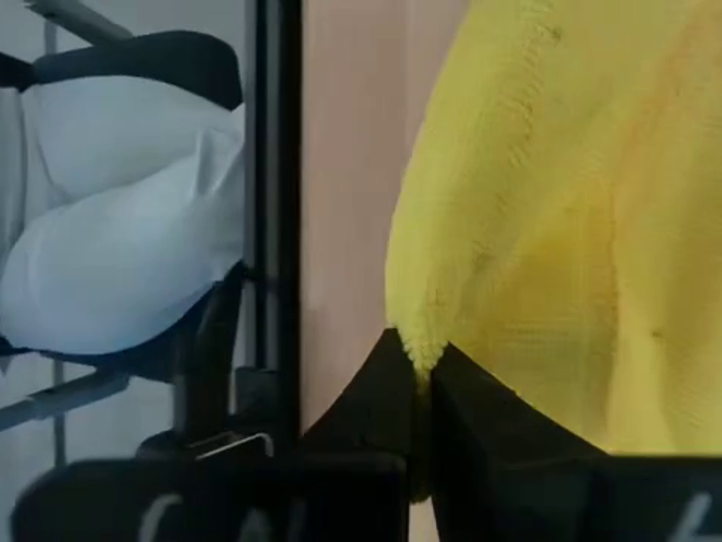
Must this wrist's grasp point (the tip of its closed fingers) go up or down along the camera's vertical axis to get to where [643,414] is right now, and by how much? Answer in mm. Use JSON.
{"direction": "down", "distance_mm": 22}

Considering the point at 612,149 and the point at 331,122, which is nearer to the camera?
the point at 612,149

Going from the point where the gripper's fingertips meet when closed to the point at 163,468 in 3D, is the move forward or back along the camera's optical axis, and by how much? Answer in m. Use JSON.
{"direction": "back", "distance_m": 0.072}

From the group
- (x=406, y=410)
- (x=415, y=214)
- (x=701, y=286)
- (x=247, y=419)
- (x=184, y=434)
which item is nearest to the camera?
(x=406, y=410)

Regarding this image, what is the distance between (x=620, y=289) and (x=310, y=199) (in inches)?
4.71

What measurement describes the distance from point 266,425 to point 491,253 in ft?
0.415

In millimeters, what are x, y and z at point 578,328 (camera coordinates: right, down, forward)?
(59, 16, 132)

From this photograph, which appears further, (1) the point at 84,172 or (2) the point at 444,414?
(1) the point at 84,172

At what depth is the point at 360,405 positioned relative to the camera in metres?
0.070

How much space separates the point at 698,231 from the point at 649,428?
0.057 m

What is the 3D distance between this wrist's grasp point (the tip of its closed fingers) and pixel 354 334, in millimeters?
86

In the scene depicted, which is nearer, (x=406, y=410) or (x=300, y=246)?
(x=406, y=410)

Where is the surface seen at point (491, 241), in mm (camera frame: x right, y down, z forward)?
(32, -7, 120)

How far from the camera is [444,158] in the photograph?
11.1 centimetres

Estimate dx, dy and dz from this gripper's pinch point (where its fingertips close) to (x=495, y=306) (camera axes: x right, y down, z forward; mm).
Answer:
(20, -9, 17)

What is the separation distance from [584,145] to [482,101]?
0.112ft

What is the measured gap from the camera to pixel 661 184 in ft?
0.431

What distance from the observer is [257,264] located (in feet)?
0.699

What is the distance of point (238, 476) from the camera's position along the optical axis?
0.118 ft

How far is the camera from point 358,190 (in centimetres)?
18.9

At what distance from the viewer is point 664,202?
0.431 ft

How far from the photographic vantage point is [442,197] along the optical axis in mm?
110

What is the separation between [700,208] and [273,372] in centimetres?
16.3

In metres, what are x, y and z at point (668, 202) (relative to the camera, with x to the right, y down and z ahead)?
(0.084, -0.019, 0.131)

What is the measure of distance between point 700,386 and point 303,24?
0.190 m

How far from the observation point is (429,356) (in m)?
0.089

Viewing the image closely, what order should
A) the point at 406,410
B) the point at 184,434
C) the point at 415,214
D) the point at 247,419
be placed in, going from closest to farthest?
the point at 406,410, the point at 415,214, the point at 184,434, the point at 247,419
